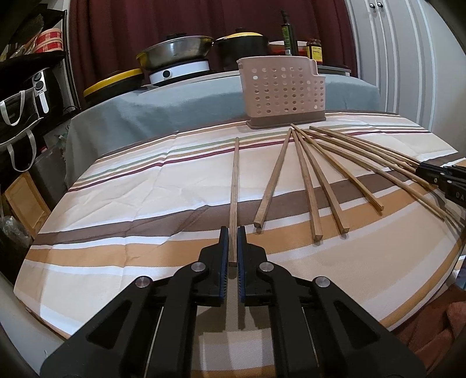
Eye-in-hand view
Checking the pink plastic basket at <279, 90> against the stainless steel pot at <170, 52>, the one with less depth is the pink plastic basket.
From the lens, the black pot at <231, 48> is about fifty-five centimetres away.
